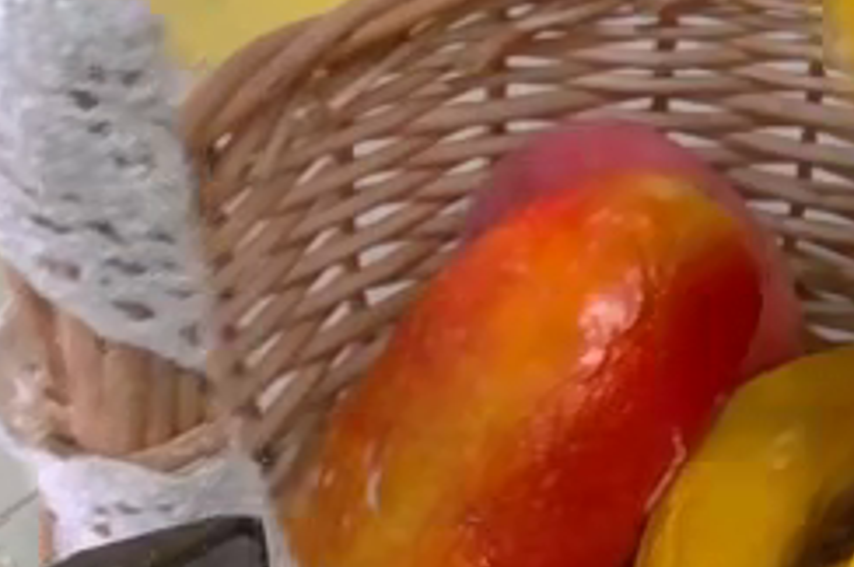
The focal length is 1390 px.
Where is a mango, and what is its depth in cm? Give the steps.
Position in the image: (533, 404)
Edges: (412, 304), (670, 477)
Apparent span = √((670 − 412)² + (477 − 304)²) = 311 px
Real span ≈ 5.0 cm
Depth = focal length × real span ÷ apparent span = 1390 × 5.0 ÷ 311 = 22.3 cm
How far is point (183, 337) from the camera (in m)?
0.11
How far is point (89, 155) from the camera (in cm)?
10.2
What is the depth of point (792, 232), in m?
0.29
